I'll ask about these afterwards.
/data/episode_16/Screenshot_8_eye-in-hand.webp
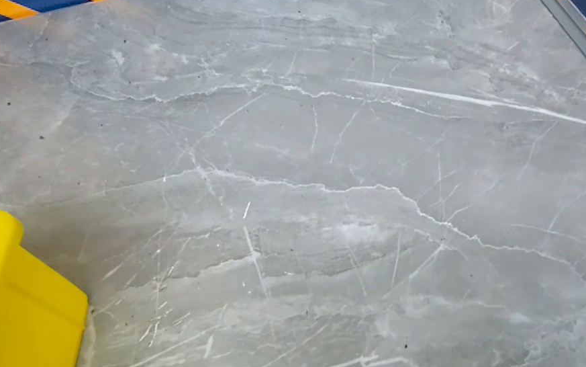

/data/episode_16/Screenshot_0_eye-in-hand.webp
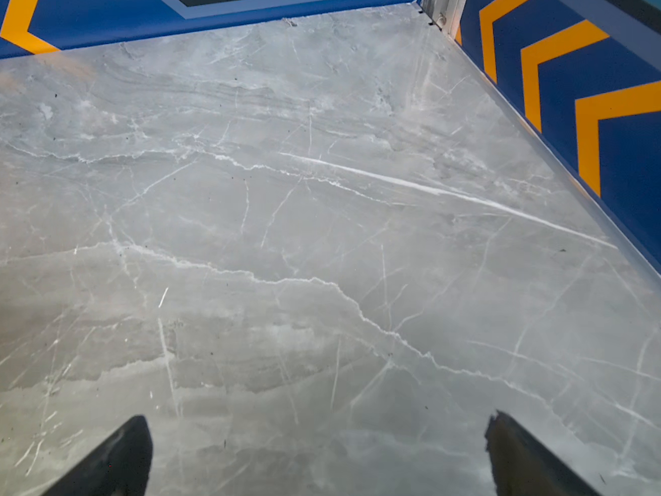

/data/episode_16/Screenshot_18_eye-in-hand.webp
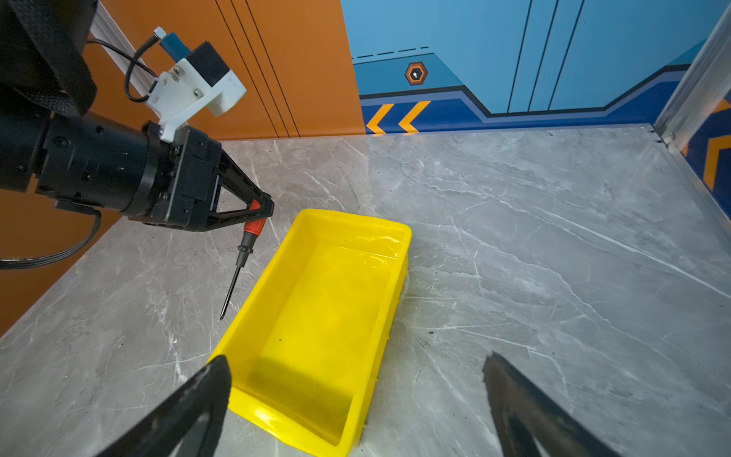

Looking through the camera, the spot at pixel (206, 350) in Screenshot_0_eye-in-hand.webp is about 18.0 cm away.
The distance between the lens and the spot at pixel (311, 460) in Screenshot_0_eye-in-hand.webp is 15.6 cm.
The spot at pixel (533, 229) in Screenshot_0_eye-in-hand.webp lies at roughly 22.5 cm from the camera.
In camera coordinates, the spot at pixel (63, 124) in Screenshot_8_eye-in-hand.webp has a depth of 42.1 cm.
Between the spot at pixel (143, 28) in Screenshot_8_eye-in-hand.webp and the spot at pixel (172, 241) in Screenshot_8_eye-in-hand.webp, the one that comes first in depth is the spot at pixel (172, 241) in Screenshot_8_eye-in-hand.webp.
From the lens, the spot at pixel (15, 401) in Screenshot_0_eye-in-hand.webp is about 16.5 cm away.
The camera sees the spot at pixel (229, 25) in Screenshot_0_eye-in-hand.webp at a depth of 39.7 cm.
